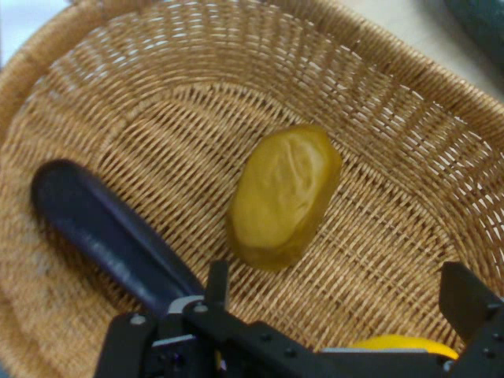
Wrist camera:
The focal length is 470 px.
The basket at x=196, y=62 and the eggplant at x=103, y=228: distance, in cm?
About 13.7 cm
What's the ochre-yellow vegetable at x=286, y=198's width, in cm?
About 5.4 cm
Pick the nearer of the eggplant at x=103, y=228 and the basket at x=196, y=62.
The eggplant
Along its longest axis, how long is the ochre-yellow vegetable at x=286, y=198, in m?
About 0.091 m
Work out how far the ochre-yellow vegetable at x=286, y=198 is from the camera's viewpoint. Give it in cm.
About 26.4 cm
